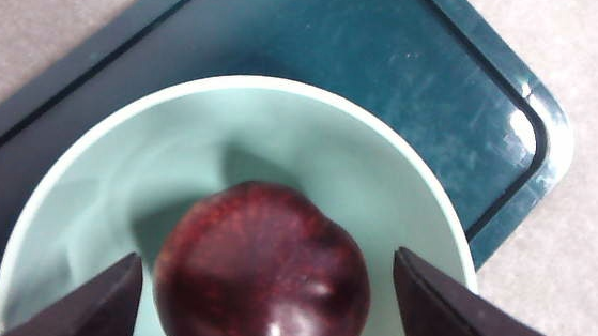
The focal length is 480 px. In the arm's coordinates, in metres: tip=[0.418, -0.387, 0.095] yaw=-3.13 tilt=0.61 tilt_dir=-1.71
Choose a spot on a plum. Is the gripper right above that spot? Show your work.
Plum: pixel (262, 292)
Going straight down, the gripper lands at: (274, 264)
Gap right in the image ≈ -0.003 m
Gap up in the image ≈ -0.007 m
Image right, in the arm's axes = (cos(yaw), sin(yaw)) = (cos(-3.13), sin(-3.13)) = (-1.000, -0.012)
Image up, in the arm's axes = (-sin(yaw), cos(yaw)) = (0.012, -1.000)
Move = gap right × image right + gap up × image up = -0.003 × (-1.000, -0.012) + (-0.007) × (0.012, -1.000) = (0.003, 0.007) m
Goal = tip + move = (0.418, -0.387) + (0.003, 0.007) = (0.421, -0.380) m
Length of the move = √(0.003² + 0.007²) = 0.008 m
Lined up (within 0.02 m)? 0.008 < 0.02, so yes
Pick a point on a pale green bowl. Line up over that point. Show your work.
Pale green bowl: pixel (242, 120)
Going straight down, the gripper lands at: (274, 264)
Gap right in the image ≈ -0.007 m
Gap up in the image ≈ 0.044 m
Image right, in the arm's axes = (cos(yaw), sin(yaw)) = (cos(-3.13), sin(-3.13)) = (-1.000, -0.012)
Image up, in the arm's axes = (-sin(yaw), cos(yaw)) = (0.012, -1.000)
Move = gap right × image right + gap up × image up = -0.007 × (-1.000, -0.012) + 0.044 × (0.012, -1.000) = (0.008, -0.044) m
Goal = tip + move = (0.418, -0.387) + (0.008, -0.044) = (0.426, -0.431) m
Length of the move = √(0.008² + (-0.044)²) = 0.045 m
Already lined up (within 0.02 m)? 0.045 ≥ 0.02, so no
